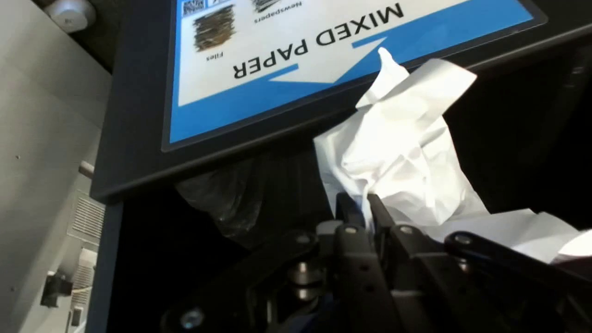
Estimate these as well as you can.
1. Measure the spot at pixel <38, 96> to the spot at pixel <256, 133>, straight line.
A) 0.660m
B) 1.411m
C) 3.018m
A)
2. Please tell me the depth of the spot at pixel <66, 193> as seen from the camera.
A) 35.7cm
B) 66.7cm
B)
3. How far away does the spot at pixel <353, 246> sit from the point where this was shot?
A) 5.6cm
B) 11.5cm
B)
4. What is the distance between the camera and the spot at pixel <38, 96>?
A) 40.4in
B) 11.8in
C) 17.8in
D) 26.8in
D)
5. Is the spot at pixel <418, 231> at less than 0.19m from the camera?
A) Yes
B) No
A)
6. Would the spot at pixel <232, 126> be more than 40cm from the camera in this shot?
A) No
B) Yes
A)
